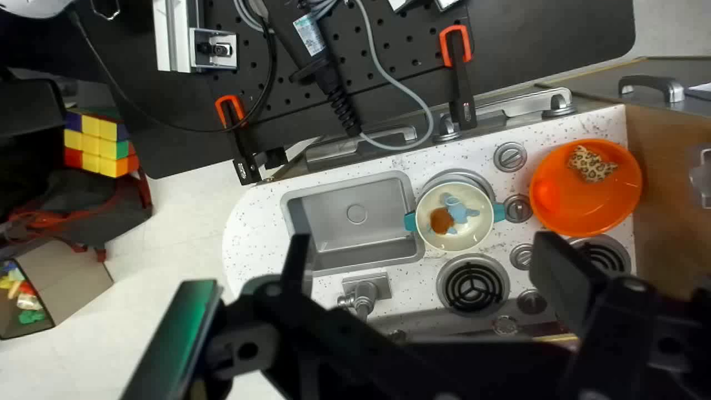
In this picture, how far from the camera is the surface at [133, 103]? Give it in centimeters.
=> 54.5
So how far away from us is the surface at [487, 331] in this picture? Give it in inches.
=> 31.0
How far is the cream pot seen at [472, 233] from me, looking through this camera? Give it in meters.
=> 0.695
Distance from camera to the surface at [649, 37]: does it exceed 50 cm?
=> yes
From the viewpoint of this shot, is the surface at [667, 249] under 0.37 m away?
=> no
